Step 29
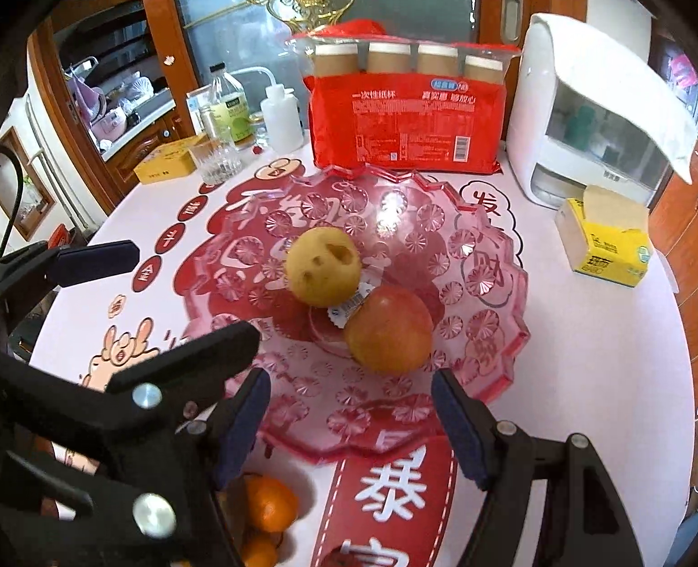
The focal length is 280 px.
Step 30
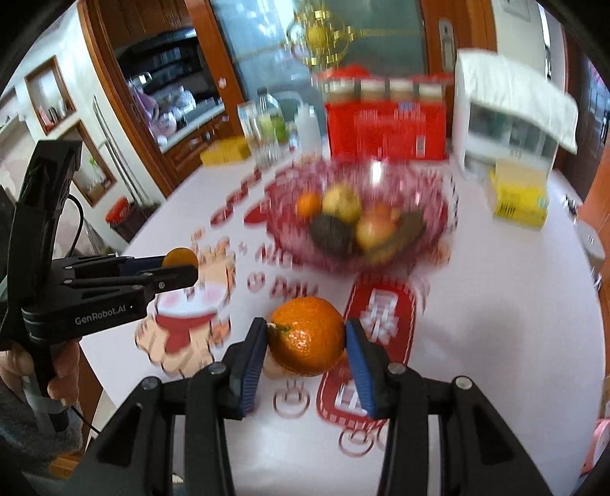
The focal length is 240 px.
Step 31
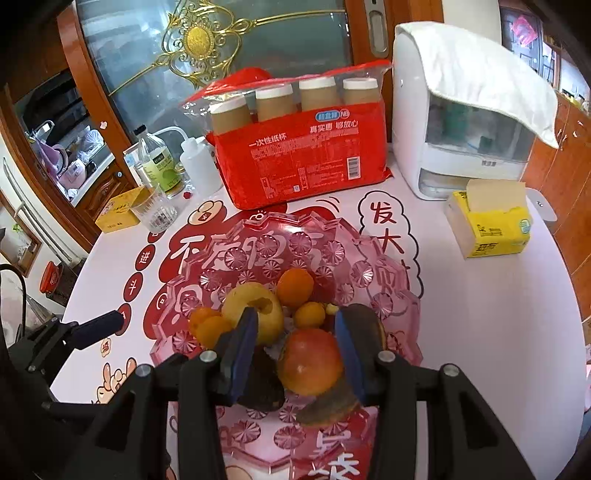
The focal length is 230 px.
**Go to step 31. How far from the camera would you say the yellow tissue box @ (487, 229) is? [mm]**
227mm

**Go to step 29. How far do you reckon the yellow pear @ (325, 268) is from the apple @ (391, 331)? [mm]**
73mm

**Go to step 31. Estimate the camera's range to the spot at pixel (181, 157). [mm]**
384mm

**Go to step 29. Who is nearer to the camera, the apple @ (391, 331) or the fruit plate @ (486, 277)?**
the apple

